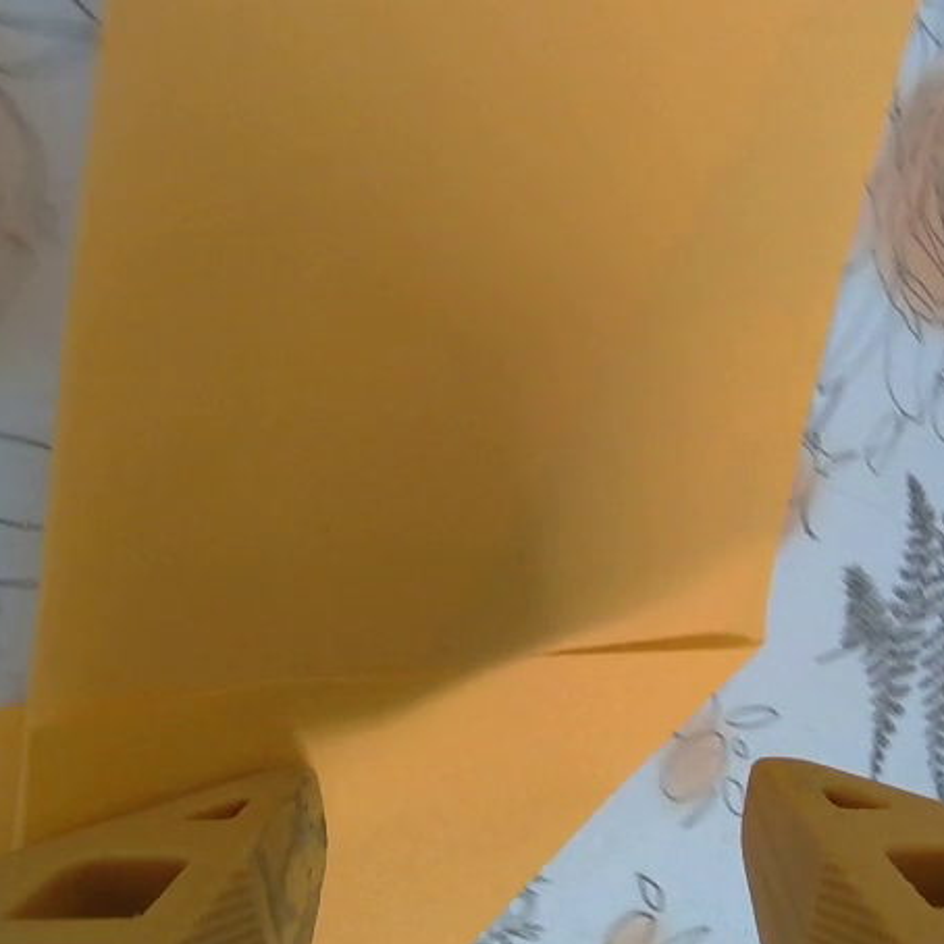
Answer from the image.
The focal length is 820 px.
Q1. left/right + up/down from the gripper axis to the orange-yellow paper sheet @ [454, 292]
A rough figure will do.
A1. 1cm to the left, then 5cm up

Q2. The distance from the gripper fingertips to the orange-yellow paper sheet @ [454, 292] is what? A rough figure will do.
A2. about 6cm

